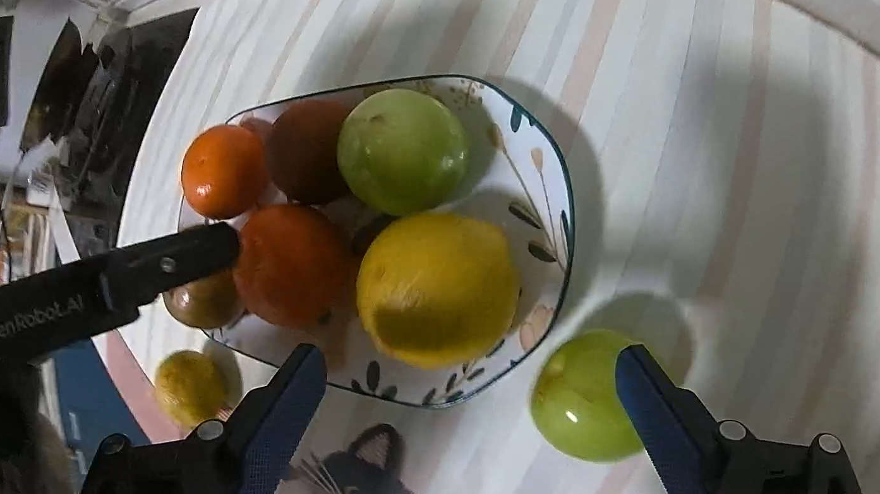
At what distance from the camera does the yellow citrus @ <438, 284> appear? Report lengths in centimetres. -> 13.2
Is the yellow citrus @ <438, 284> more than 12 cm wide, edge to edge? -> No
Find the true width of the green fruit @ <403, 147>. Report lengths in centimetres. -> 5.4
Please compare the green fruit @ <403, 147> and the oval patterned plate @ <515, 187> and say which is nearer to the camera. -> green fruit
